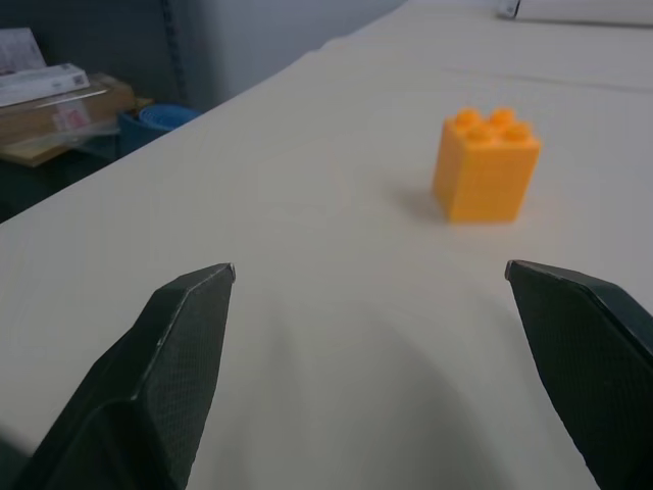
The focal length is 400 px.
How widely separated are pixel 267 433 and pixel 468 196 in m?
0.129

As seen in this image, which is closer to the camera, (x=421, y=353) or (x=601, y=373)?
(x=601, y=373)

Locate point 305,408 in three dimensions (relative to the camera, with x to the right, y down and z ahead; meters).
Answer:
(-0.006, 0.044, 0.109)

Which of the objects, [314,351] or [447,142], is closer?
[314,351]

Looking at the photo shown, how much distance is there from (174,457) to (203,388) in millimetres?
15

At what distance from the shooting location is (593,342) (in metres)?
0.070

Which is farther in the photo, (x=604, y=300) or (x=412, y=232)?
(x=412, y=232)

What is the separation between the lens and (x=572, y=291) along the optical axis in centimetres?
7.5

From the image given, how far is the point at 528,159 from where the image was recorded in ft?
0.541

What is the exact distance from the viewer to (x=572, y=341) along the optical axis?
0.248ft

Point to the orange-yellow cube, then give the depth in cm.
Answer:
(487, 165), 16.9 cm

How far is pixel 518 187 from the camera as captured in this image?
0.169m

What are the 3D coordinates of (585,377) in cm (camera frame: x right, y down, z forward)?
(4.7, 2.4, 7.2)

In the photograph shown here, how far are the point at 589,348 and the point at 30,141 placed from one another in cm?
114.6

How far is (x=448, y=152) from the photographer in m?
0.185

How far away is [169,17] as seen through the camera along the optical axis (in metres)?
0.891

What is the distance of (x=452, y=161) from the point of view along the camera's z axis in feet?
0.594
